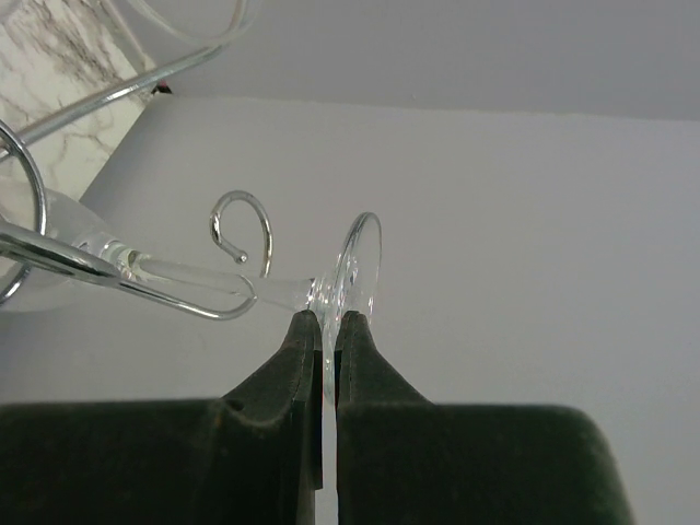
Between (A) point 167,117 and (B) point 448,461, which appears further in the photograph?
(A) point 167,117

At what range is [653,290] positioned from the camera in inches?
13.48

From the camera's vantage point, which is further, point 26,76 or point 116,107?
point 116,107

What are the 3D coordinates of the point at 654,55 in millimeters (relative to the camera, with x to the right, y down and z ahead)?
(261, -181, 367)

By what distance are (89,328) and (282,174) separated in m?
0.254

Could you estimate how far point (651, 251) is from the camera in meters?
0.359

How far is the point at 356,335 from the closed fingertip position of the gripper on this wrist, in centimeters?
3.4

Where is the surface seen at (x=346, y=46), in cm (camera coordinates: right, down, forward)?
(-0.7, -22.8, 44.6)

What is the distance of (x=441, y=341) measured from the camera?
0.357 meters

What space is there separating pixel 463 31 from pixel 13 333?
531 mm

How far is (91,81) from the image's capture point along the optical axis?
0.466m

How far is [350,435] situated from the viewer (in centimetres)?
3.2

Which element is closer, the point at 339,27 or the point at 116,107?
the point at 339,27

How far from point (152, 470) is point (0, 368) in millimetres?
509

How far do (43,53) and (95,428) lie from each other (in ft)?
1.713

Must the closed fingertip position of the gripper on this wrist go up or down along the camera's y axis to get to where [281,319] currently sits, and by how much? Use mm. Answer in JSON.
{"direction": "down", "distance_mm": 31}

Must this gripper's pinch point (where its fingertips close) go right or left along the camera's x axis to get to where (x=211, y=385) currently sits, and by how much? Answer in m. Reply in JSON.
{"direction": "left", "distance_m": 0.117}

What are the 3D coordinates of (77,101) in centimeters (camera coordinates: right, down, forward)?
(-29.0, -17.2, 44.6)

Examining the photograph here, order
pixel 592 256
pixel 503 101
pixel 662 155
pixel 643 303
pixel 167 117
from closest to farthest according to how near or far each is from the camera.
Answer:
pixel 643 303 < pixel 592 256 < pixel 662 155 < pixel 503 101 < pixel 167 117

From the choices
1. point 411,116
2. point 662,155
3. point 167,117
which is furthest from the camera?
point 167,117

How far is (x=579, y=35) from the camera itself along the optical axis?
1.217 feet

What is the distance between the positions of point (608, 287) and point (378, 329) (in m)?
0.194

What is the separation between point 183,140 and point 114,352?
27.7 cm

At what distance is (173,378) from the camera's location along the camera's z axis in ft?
1.251

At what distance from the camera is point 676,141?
403mm

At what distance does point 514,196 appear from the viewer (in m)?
0.412

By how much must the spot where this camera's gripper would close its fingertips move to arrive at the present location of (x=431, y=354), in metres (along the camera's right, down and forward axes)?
(0.071, 0.054, 0.204)
